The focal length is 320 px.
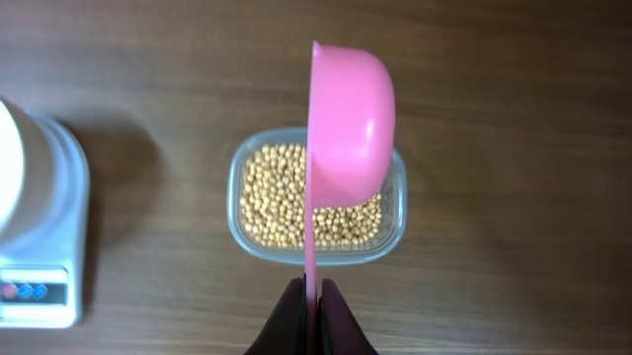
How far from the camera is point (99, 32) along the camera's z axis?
0.365 meters

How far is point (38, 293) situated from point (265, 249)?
241 millimetres

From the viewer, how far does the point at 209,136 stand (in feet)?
1.180

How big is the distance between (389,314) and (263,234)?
175mm

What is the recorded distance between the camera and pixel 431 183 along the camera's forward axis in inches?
14.46

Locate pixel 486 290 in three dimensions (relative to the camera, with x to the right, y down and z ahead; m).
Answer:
(0.196, 0.128, 0.359)

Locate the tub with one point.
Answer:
(316, 246)

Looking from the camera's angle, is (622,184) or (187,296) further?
(622,184)

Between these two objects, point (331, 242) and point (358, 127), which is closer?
point (358, 127)

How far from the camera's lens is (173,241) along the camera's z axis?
0.346 metres

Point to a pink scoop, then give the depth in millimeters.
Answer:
[348,127], 101 millimeters

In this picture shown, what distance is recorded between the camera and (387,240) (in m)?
0.290

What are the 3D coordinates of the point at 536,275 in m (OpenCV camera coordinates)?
(0.257, 0.113, 0.364)

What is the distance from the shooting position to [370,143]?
0.102 meters

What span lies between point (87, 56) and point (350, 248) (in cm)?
36.2

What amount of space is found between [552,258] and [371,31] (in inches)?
13.40

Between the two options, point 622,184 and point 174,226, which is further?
point 622,184

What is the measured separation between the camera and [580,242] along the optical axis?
37.0 cm

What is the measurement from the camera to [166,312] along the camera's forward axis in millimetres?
339
